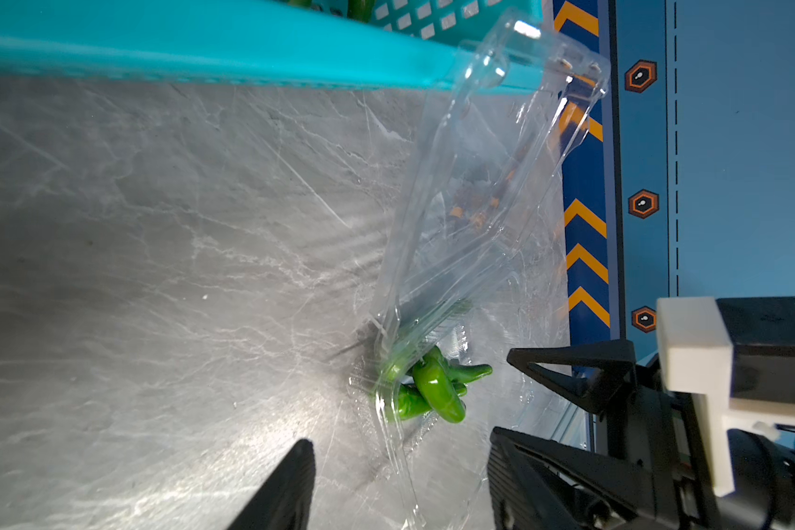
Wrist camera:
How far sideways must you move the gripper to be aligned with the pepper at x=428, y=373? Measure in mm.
17 mm to the right
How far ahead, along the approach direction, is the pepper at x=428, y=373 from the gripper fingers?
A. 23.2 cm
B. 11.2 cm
B.
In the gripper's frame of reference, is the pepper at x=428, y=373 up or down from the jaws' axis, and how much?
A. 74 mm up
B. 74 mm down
B.
